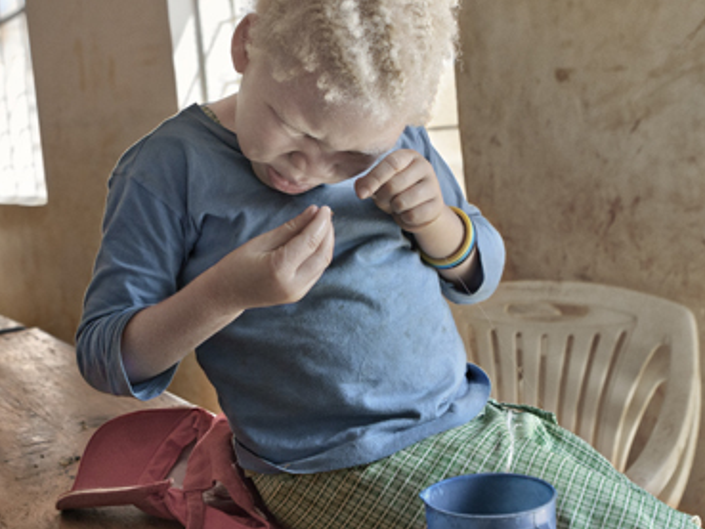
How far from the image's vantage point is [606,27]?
1.93 m

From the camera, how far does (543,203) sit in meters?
2.12

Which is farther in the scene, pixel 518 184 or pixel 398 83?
pixel 518 184

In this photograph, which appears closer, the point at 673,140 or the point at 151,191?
the point at 151,191

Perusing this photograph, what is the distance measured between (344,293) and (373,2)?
12.3 inches

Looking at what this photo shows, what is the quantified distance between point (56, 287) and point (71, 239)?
0.41m

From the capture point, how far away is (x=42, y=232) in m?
5.23

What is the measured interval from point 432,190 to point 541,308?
96 centimetres

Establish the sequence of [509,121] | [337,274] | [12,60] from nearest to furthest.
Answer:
[337,274] < [509,121] < [12,60]

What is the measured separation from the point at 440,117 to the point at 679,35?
927 mm

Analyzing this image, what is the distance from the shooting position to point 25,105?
5734 millimetres

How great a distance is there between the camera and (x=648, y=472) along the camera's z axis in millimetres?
1569

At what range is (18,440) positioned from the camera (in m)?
1.44

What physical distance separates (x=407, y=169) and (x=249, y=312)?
0.23 meters

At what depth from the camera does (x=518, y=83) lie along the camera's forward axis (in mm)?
2135

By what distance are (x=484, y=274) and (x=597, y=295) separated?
713 millimetres

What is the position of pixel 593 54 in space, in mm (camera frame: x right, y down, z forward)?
(464, -409, 1959)

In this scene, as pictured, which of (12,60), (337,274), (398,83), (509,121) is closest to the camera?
(398,83)

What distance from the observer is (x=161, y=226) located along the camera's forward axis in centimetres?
103

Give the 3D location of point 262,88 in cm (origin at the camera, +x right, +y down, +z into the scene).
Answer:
(-9, -17, 92)

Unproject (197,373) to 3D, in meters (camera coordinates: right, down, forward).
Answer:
(-0.62, 0.44, 3.94)

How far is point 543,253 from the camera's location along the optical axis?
7.05 ft

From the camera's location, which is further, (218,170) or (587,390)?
(587,390)
